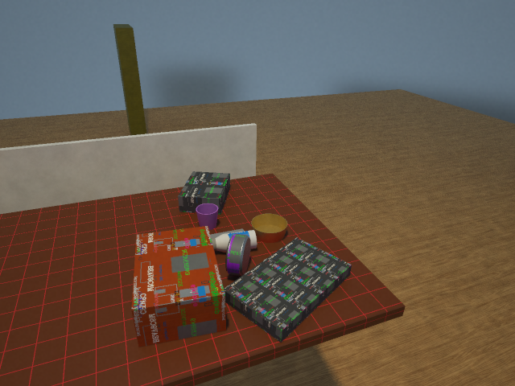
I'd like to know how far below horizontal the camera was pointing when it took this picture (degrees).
approx. 28 deg
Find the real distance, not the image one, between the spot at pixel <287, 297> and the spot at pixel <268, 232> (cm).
approx. 25.6 cm
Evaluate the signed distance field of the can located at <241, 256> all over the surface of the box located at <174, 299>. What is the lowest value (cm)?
approx. 2.1 cm
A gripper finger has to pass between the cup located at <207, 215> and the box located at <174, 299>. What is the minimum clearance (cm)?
approx. 10.4 cm
